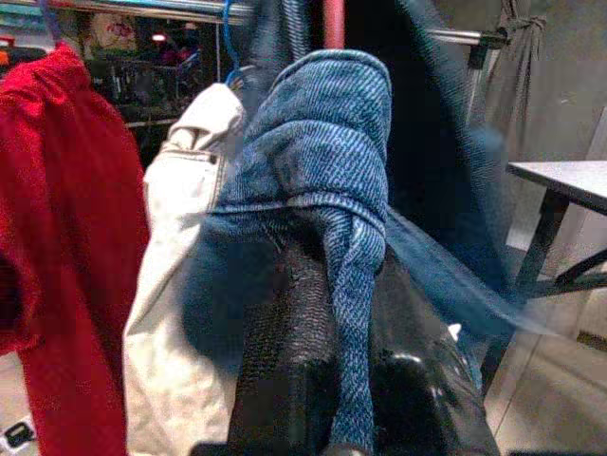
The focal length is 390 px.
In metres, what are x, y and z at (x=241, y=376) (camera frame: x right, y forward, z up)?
(-0.010, 0.061, -0.023)

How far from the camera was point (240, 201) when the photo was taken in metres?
0.099

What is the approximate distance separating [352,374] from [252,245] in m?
0.047

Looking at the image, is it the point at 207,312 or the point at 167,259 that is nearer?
the point at 207,312

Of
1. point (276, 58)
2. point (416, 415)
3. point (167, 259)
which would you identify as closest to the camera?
point (416, 415)

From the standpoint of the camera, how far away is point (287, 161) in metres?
0.084

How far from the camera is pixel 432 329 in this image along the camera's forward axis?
0.063 m

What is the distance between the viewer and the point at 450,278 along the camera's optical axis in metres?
0.104

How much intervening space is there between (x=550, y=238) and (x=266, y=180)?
0.794 m

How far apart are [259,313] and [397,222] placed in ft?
0.176

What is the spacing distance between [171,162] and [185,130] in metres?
0.035

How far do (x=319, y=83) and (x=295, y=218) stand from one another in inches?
1.23

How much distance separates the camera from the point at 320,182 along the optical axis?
0.076 meters

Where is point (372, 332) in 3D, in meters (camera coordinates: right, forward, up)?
(0.011, 0.063, -0.017)

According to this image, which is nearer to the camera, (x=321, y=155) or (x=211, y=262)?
(x=321, y=155)

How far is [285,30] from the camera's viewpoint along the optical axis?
0.366 feet

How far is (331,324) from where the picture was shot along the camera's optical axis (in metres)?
0.061

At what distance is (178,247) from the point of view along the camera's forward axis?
1.054 ft

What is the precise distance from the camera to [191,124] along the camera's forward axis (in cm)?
34.5

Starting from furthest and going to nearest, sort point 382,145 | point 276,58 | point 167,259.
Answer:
point 167,259 > point 276,58 > point 382,145

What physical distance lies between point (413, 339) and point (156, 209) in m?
0.298

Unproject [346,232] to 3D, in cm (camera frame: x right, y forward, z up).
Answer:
(0.7, 7.0, -0.1)

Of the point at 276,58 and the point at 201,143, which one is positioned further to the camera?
the point at 201,143
